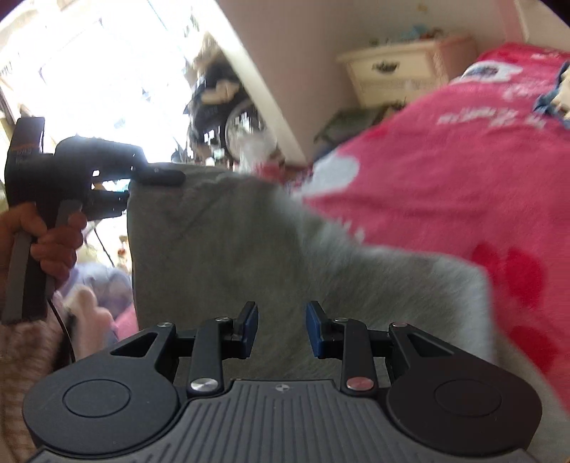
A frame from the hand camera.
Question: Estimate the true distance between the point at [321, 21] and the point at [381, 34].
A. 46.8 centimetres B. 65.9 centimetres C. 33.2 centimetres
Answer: C

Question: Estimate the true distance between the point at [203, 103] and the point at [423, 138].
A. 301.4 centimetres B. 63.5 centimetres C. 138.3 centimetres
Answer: C

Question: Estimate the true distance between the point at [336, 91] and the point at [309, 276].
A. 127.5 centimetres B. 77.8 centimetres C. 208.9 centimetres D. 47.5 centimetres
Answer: A

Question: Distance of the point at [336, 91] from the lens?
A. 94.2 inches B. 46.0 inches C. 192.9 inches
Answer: B

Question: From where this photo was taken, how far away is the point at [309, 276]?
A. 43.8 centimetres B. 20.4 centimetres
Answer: B

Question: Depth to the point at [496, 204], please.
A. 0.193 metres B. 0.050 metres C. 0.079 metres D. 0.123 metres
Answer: A

